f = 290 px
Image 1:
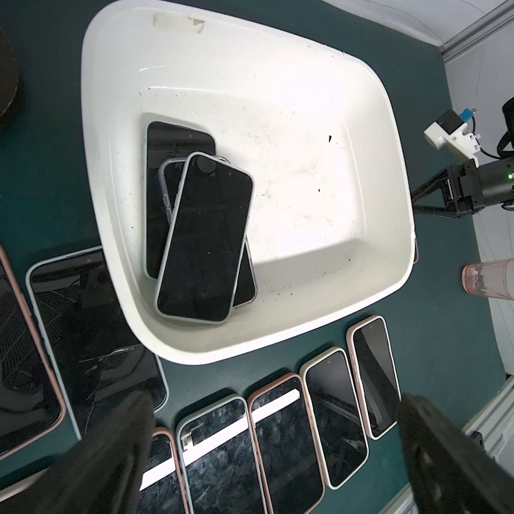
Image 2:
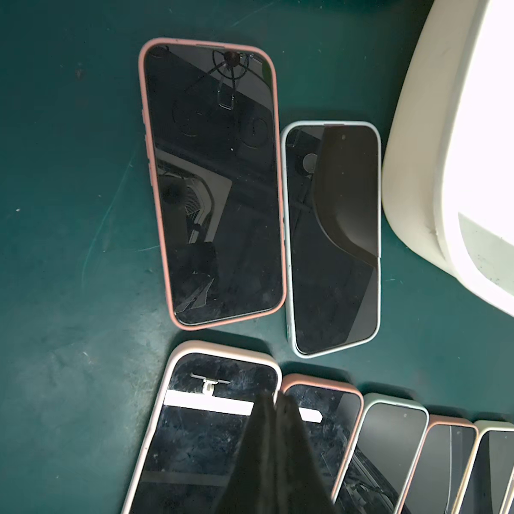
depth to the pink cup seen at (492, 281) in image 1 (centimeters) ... 53
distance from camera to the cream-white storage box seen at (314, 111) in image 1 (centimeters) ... 40
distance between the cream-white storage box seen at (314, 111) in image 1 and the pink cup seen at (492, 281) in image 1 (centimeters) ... 44
